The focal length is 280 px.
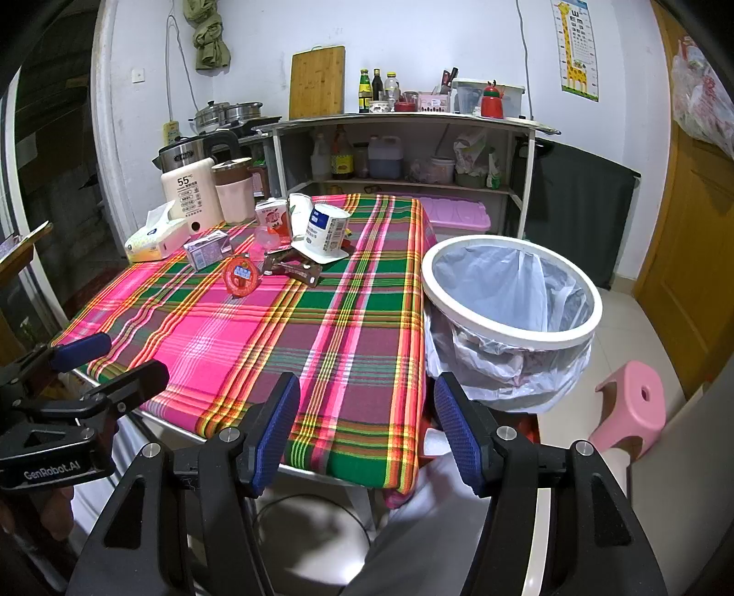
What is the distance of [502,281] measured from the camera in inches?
16.22

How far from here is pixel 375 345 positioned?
24.5 cm

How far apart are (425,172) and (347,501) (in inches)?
50.15

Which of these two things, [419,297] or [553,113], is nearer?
[419,297]

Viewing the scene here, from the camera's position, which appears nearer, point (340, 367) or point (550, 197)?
point (340, 367)

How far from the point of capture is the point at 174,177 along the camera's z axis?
44.5 cm

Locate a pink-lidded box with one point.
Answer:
(453,213)

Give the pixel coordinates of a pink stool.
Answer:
(630, 404)

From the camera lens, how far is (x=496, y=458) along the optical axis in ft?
0.221

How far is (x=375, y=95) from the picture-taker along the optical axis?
1.080 meters

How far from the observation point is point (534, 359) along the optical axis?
24.4 cm

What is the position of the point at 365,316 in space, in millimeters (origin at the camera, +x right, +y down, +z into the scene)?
(1, 8, 277)

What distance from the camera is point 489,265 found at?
41.1 centimetres

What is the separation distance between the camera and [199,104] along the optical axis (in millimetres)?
1157

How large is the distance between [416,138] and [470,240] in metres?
1.096

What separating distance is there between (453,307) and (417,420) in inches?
4.81

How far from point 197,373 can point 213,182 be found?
47.2 cm

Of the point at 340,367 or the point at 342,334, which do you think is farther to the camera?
the point at 342,334

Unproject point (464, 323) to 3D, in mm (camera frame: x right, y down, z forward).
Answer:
(95, 14, 258)
